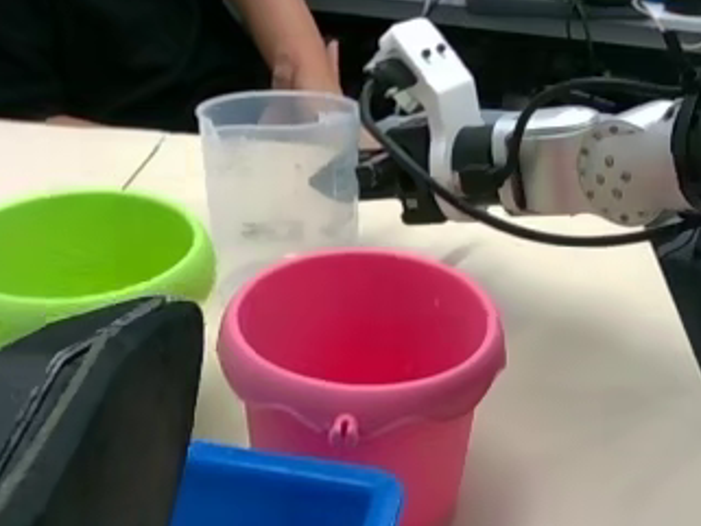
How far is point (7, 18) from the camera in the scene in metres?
0.956

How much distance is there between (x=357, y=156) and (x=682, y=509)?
26.2 centimetres

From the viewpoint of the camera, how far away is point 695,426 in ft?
1.369

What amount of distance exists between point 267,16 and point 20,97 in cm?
29.9

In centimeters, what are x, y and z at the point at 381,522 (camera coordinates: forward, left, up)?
(26.0, -0.9, -7.9)

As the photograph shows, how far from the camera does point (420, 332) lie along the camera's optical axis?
14.89 inches

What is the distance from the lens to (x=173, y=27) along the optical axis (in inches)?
41.74

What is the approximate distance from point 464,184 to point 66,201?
204mm

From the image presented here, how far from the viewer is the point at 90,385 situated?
0.073 metres

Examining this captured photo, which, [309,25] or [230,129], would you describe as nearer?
[230,129]

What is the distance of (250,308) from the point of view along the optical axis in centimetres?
35.9

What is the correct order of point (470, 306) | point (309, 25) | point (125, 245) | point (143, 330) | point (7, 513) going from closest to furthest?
point (7, 513)
point (143, 330)
point (470, 306)
point (125, 245)
point (309, 25)

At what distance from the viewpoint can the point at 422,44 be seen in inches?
19.38

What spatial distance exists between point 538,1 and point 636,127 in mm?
858

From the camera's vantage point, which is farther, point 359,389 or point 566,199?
point 566,199

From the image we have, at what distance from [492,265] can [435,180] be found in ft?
0.315

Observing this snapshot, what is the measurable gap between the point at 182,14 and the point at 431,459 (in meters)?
0.874

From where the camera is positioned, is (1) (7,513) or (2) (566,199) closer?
(1) (7,513)

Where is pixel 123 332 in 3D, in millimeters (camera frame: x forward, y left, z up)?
(81, 21, -6)

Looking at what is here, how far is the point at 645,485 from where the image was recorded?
0.388 m

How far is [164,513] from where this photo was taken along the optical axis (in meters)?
0.091

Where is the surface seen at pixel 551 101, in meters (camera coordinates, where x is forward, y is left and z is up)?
(0.482, -0.114, 0.093)

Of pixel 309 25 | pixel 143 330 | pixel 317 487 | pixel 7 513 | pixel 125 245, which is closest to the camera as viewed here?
pixel 7 513
